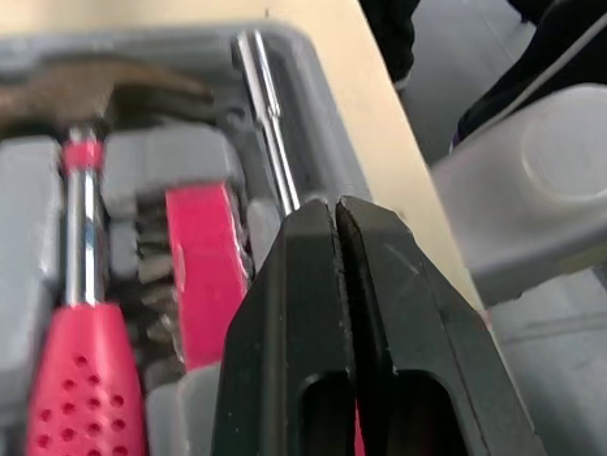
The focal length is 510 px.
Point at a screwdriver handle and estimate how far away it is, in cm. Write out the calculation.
Location: (85, 427)
Endpoints: (34, 390), (140, 390)
Span in the image = 140 - 34 = 106 px
True span ~ 2.1 cm
Distance = focal length * true span / span in the image = 510 * 2.1 / 106 = 10.1 cm
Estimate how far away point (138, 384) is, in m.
0.107
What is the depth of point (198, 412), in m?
0.098
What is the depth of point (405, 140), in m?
0.170
